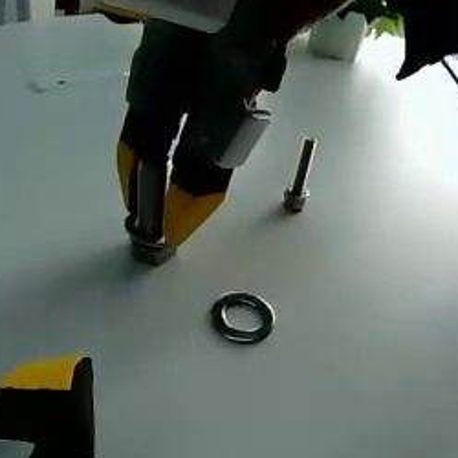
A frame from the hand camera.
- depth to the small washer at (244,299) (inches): 8.8
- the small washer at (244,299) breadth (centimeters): 3.5
